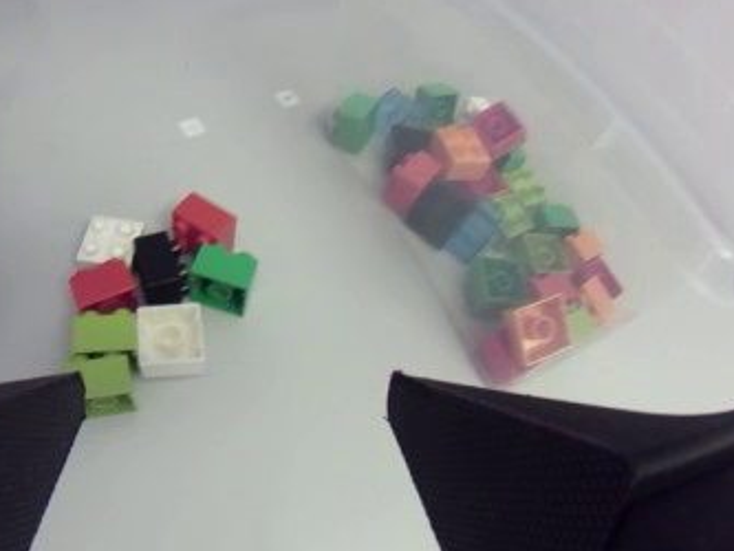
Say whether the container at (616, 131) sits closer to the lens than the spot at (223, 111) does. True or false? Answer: True.
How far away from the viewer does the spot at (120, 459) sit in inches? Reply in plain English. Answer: The camera is 8.3 inches from the spot at (120, 459).
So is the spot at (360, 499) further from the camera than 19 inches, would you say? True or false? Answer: False.
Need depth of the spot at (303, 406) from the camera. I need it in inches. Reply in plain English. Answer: 10.0 inches.
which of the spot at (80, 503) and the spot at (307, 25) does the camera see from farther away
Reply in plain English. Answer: The spot at (307, 25), I'd say.
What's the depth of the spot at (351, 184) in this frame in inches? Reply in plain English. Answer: Somewhere near 13.7 inches.
